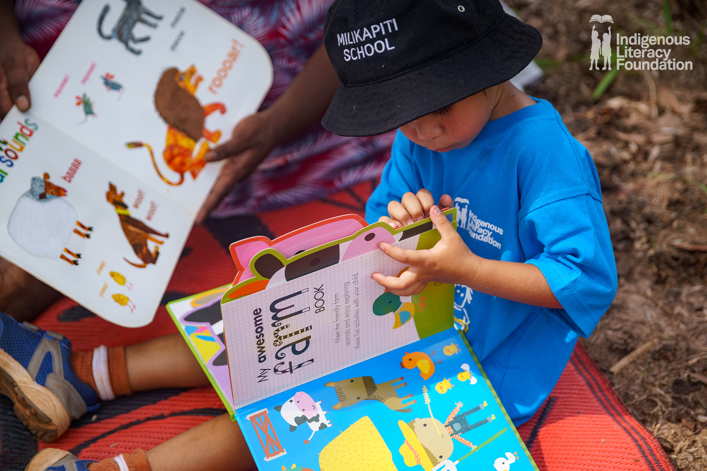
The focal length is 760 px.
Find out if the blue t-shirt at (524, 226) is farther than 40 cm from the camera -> Yes.
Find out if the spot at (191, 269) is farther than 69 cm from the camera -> Yes.
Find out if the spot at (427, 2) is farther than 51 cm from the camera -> Yes.
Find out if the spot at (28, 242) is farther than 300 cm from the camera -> No.
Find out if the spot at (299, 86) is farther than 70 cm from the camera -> Yes.
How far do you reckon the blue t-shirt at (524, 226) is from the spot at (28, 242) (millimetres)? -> 665
